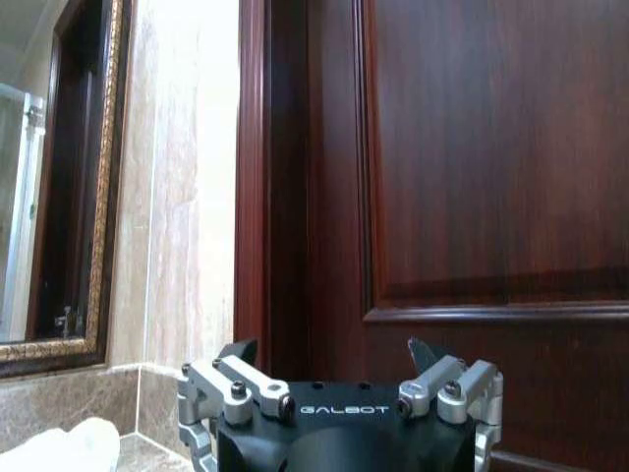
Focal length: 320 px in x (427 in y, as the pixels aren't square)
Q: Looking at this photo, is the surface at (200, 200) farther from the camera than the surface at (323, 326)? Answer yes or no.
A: yes
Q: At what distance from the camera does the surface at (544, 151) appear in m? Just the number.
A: 0.402
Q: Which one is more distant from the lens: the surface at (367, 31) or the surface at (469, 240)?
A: surface at (367, 31)
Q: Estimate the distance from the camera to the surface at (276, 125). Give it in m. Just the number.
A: 0.595
